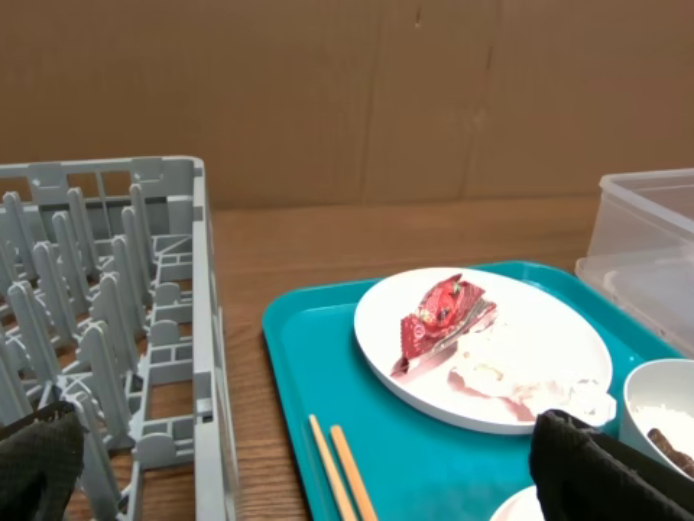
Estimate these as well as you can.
> The surface at (x=379, y=500) is less than 42 centimeters from camera, true? (yes/no)
yes
> Looking at this photo, would you say the surface at (x=107, y=482) is nearer to the camera than the surface at (x=333, y=443)? (yes/no)
yes
> Measure how far the surface at (x=343, y=294) and the surface at (x=168, y=431) are from each other.
The surface at (x=168, y=431) lies at a distance from the surface at (x=343, y=294) of about 20.1 centimeters.
> From the camera, how far is the surface at (x=214, y=227)?
The distance between the camera and the surface at (x=214, y=227) comes out to 55.7 centimeters.
> which is deeper the surface at (x=343, y=294) or the surface at (x=168, y=431)
Ranking the surface at (x=343, y=294) and the surface at (x=168, y=431) by depth, the farther comes out as the surface at (x=343, y=294).
> Quick sanity check: the surface at (x=38, y=379) more than 20 centimeters out from the camera? (yes/no)
yes
